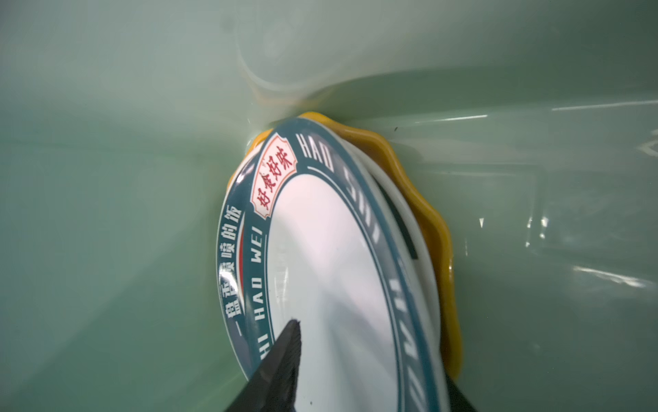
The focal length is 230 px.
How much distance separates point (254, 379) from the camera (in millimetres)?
65

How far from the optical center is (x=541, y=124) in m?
0.096

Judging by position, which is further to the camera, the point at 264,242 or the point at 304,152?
the point at 264,242

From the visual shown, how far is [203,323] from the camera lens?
0.662 feet

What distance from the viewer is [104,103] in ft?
0.410

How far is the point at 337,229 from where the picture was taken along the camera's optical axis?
0.348 feet

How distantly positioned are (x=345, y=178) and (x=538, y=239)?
3.51 inches

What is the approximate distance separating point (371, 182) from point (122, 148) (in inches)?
6.76

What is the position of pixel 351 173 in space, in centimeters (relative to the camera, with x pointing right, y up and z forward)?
(0.1, 0.8, 7.5)

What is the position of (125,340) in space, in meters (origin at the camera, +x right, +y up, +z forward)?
(-0.158, -0.093, 0.162)

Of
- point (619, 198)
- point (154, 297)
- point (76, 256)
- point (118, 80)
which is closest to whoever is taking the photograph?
point (619, 198)

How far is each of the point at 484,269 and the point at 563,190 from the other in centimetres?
4.5

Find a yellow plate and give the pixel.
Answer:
(432, 220)

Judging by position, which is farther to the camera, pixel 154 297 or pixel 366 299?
pixel 154 297

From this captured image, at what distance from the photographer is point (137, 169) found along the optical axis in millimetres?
157

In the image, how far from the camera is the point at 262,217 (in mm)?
166

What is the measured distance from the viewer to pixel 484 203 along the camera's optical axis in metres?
0.110

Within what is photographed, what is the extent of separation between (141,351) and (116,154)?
5.27 inches
